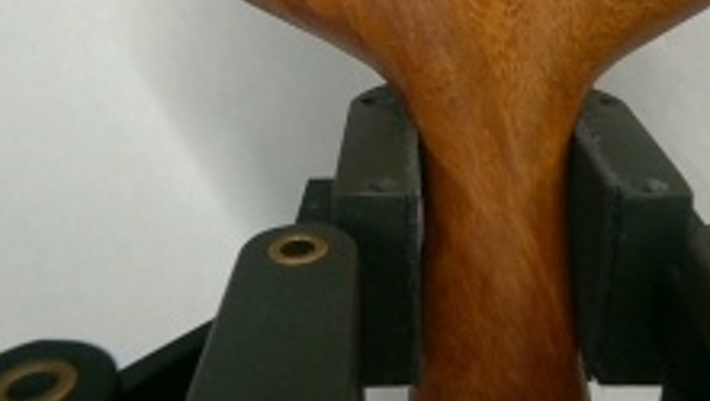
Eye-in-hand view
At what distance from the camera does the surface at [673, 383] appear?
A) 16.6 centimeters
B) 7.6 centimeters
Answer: B
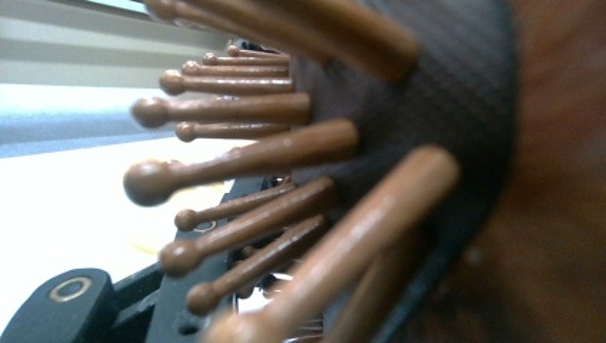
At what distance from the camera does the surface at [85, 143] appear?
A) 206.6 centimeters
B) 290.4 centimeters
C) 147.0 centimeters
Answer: C
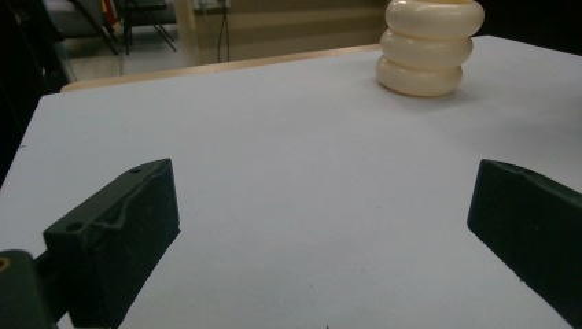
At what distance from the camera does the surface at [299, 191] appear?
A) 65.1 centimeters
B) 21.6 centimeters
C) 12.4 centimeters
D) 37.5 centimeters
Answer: B
